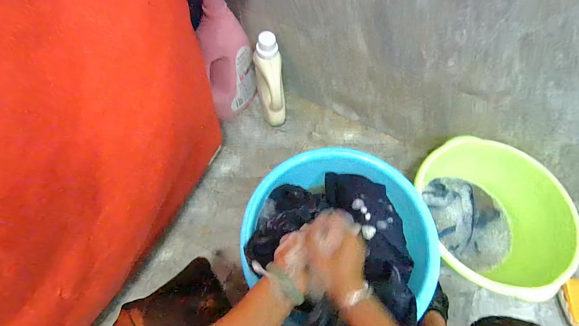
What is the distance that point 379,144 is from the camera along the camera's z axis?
0.890 m

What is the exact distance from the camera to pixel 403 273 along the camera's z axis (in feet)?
1.551

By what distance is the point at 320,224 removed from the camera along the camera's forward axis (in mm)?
373

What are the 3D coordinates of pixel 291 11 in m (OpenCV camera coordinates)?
(0.004, -0.391, 0.690)

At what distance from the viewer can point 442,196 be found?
78.7cm

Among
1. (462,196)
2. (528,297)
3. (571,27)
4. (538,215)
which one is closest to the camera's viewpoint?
(571,27)

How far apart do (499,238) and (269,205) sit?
66.6 cm

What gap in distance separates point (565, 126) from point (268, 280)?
0.711 metres

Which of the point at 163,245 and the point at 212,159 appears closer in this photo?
the point at 163,245

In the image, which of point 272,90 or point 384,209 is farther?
point 272,90

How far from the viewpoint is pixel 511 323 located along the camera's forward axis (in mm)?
436

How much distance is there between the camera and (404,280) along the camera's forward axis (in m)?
0.470

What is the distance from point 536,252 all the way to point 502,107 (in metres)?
0.368

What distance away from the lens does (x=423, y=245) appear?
19.60 inches

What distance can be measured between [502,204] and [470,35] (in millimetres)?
511

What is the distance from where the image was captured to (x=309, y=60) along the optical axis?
2.623 feet

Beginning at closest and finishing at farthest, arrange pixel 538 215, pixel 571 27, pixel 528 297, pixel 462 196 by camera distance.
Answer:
pixel 571 27, pixel 528 297, pixel 538 215, pixel 462 196

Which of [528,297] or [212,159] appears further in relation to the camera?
[212,159]

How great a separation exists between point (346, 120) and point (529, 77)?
1.562 ft

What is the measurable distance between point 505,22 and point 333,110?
0.504 m

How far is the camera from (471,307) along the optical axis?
69.6 centimetres

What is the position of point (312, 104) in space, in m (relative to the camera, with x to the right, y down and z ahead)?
(0.080, -0.203, 0.927)

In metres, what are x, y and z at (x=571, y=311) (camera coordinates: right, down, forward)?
(0.718, 0.376, 0.678)
